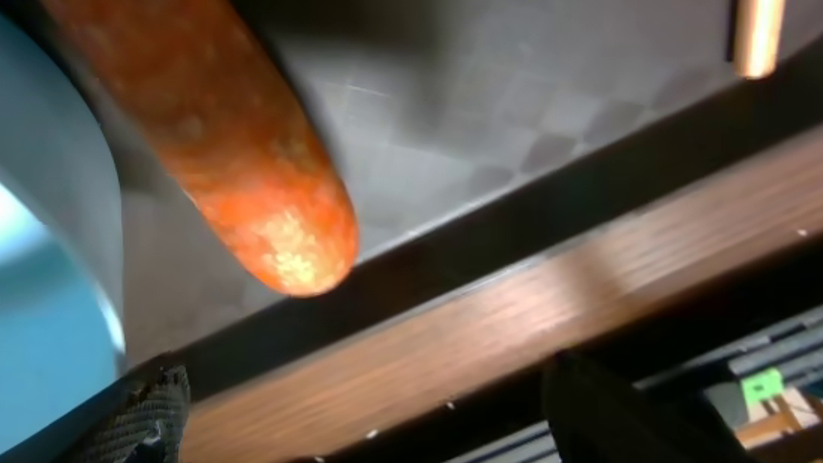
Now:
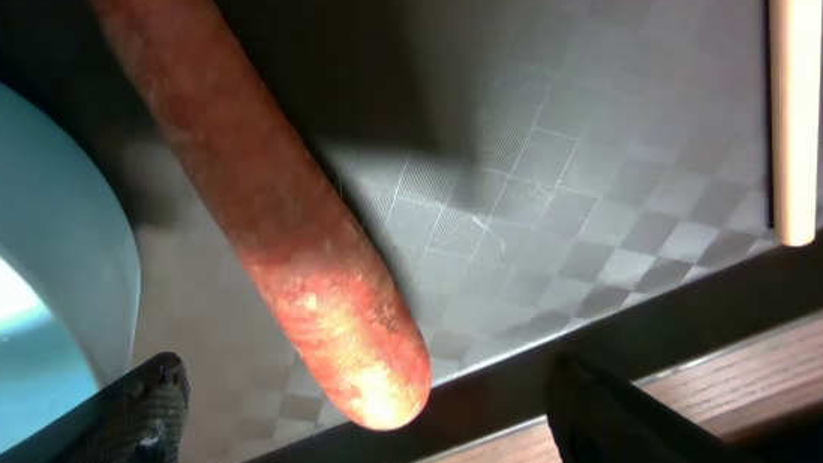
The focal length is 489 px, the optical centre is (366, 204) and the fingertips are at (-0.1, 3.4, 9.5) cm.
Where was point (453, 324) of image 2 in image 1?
[385, 184]
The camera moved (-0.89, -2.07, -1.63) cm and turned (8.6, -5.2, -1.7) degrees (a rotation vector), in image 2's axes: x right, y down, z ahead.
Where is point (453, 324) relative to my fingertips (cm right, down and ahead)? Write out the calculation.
Match in image 1: (385, 184)
Lens distortion: small
Without the rotation = (385, 184) rotated by (-8.6, 5.2, 1.7) degrees = (430, 259)
Shift in y = 259 - 324 = -65 px
Pixels from centre = 259 - 204 = 55 px
Depth = (focal length * move down - pixels from centre * move ahead) / shift = (489 * (-2.07) - 55 * (-1.63)) / (-65) = (-1012.23 - (-89.65)) / (-65) = -922.58 / (-65) = 14.2 cm
Right of the camera = (x - centre x) * depth / focal length = (453 - 366) * 14.2 / 489 = 2.5 cm
Down from the camera = (y - centre y) * depth / focal length = (324 - 204) * 14.2 / 489 = 3.5 cm
From the fingertips = (right, down, depth) - fingertips = (2.5, 3.5, 14.2) - (-0.1, 3.4, 9.5) = (2.6, 0.1, 4.7) cm
Would the fingertips close on that exact spot? no
